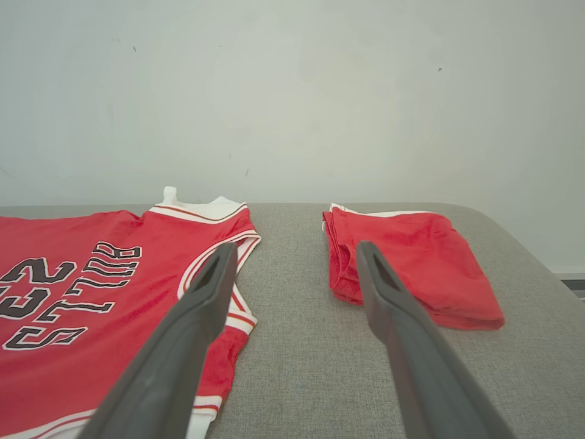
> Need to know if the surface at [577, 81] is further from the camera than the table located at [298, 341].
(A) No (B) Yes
(B) Yes
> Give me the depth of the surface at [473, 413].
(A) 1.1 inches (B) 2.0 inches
(B) 2.0 inches
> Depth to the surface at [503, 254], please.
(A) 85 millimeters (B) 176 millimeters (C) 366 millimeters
(C) 366 millimeters
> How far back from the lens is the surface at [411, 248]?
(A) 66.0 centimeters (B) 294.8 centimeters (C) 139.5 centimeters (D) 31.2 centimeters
(D) 31.2 centimeters
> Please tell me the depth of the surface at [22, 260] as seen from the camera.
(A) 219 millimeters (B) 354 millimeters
(B) 354 millimeters
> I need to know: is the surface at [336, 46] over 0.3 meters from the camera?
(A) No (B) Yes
(B) Yes
